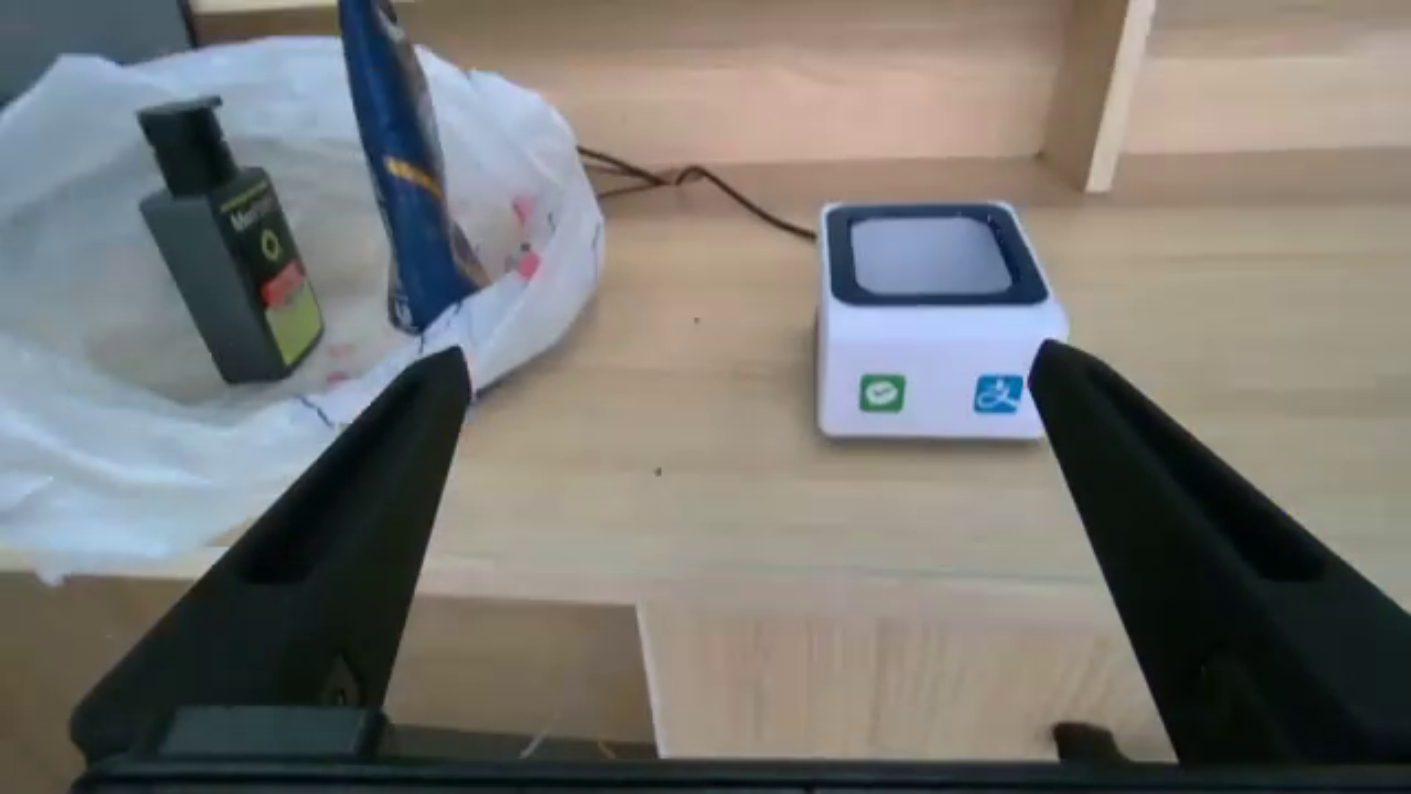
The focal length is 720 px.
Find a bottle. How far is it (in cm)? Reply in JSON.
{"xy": [232, 254], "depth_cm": 35.1}
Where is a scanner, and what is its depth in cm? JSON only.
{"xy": [938, 320], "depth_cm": 29.1}
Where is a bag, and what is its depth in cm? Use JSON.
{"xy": [89, 442], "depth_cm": 30.4}
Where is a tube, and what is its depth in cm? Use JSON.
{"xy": [408, 177], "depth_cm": 31.2}
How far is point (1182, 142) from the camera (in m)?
0.62
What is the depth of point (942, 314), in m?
0.29
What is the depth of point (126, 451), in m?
0.31
